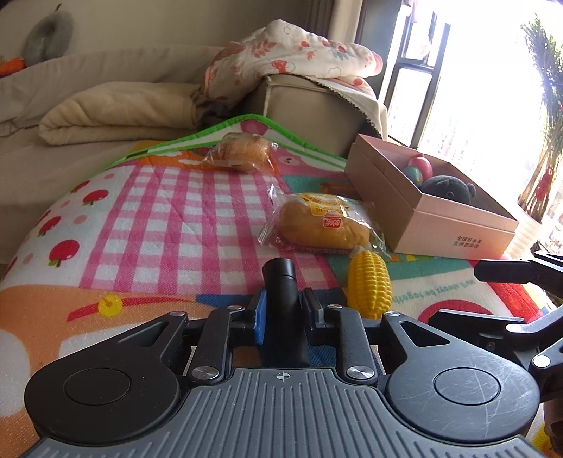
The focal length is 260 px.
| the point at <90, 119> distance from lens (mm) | 467 |
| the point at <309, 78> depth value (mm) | 426 |
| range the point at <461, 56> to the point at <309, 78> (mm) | 2603 |
